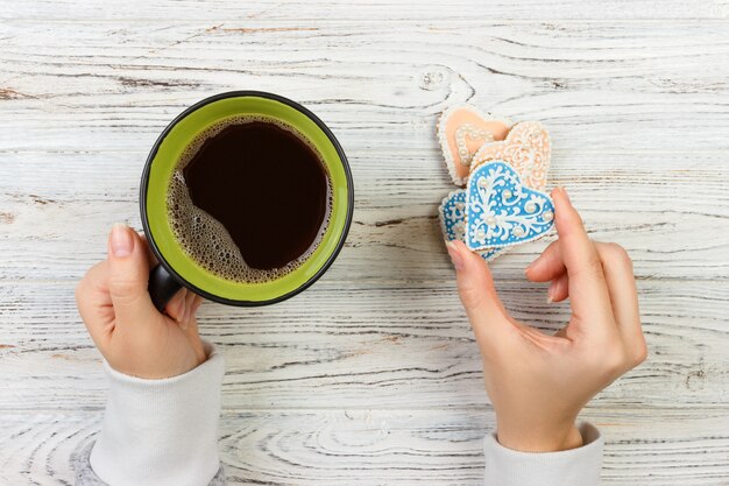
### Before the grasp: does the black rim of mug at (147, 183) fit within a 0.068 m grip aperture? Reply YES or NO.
NO

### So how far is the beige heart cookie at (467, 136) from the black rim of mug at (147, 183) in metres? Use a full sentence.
A string stretched from the beige heart cookie at (467, 136) to the black rim of mug at (147, 183) would measure 0.205 m.

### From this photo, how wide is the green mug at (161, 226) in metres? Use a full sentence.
Width-wise, the green mug at (161, 226) comes in at 0.115 m.

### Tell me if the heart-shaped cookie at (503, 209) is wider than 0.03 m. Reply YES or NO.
YES

